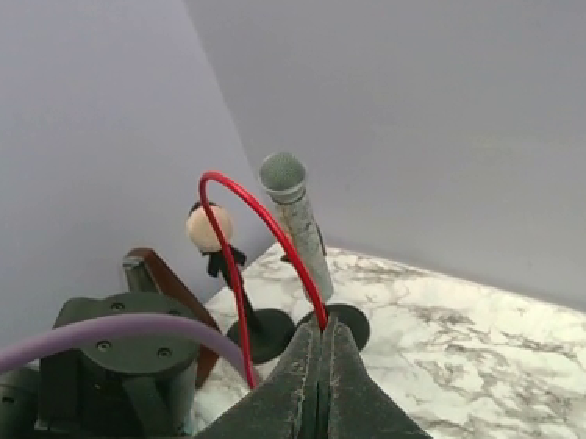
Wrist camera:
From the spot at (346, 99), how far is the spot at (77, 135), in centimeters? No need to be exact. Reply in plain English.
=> Around 38cm.
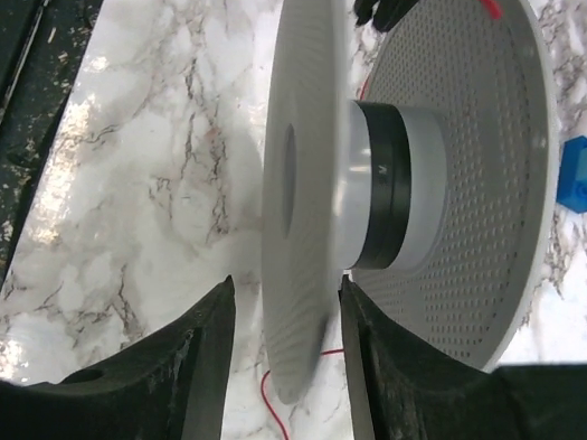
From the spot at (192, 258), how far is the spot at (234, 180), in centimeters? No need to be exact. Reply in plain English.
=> Around 6cm.
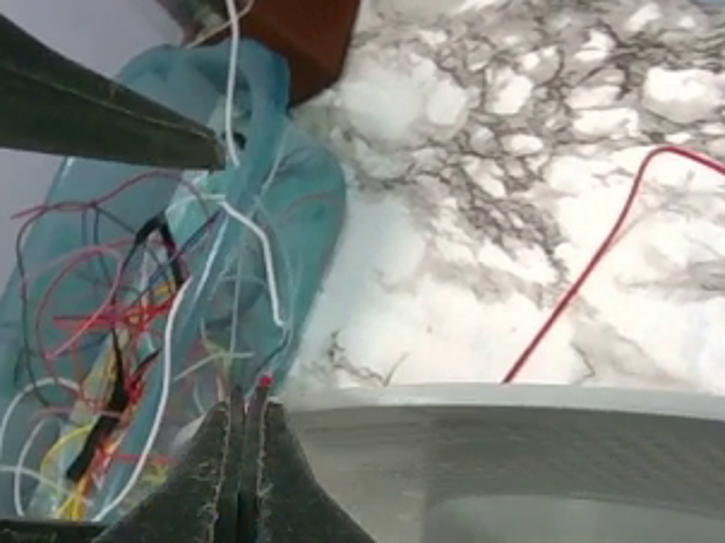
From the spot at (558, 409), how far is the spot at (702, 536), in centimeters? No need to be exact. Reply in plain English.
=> Around 5cm.
